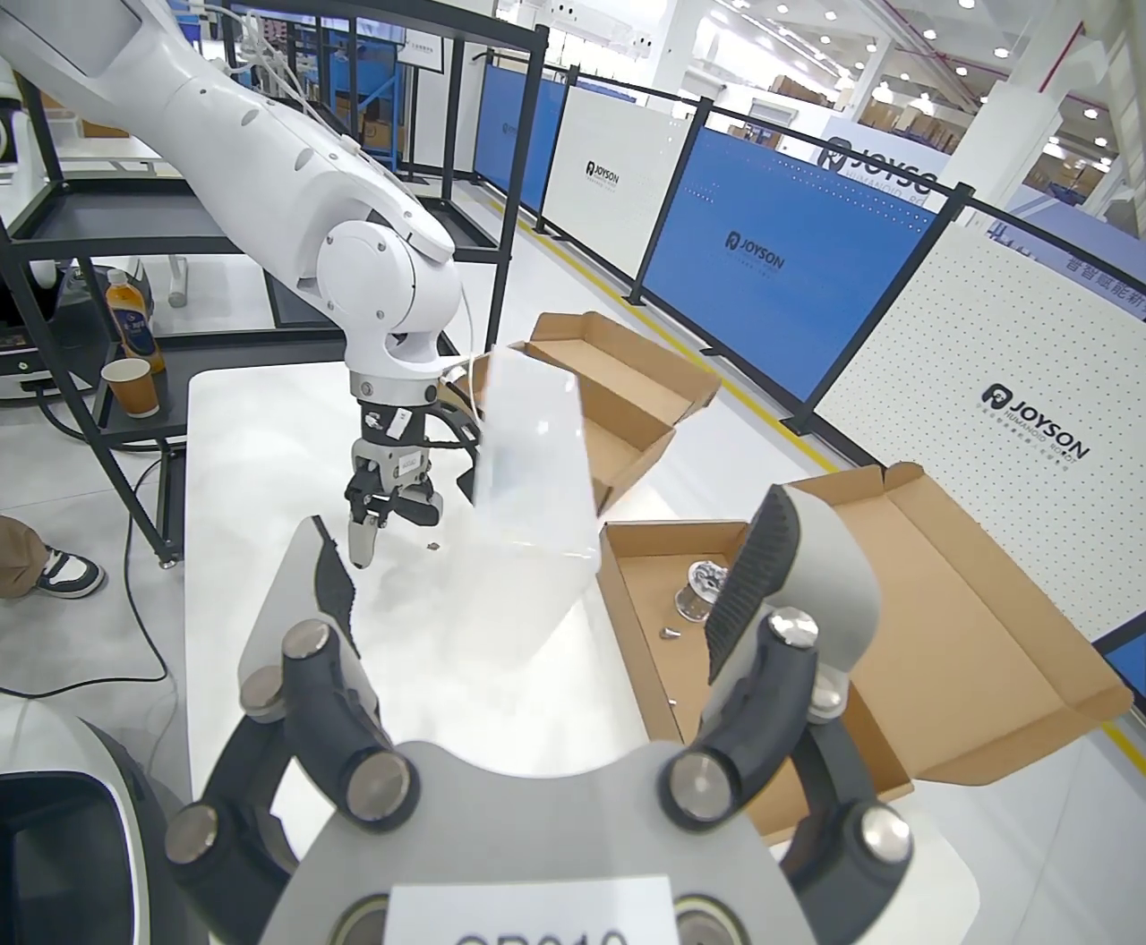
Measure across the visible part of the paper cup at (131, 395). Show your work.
Actual size ≈ 11.3 cm
Endpoints: (123, 359), (136, 418)
Size in the image = √((136 - 123)² + (418 - 359)²) = 60 px
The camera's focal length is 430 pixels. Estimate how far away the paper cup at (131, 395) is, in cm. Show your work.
Distance = focal length × actual size / size in the image = 430 × 11.3 / 60 = 81.0 cm
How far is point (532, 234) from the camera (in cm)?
331.0
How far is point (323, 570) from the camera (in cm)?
9.6
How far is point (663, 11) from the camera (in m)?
3.765
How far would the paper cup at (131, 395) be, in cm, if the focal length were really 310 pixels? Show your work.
Distance = focal length × actual size / size in the image = 310 × 11.3 / 60 = 58.4 cm
